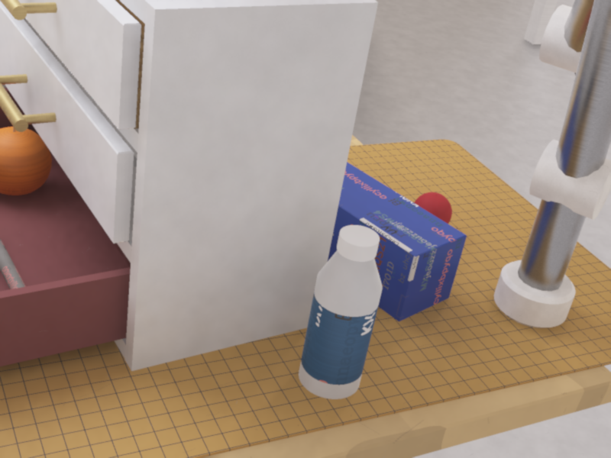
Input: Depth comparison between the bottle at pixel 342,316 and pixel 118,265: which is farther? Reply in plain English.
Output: I think pixel 118,265.
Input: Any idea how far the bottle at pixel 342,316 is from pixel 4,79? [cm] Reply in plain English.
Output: Around 36.5 cm.
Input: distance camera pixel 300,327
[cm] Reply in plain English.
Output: Approximately 77.4 cm.
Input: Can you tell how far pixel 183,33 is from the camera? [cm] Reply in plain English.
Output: I'd estimate 56.7 cm.
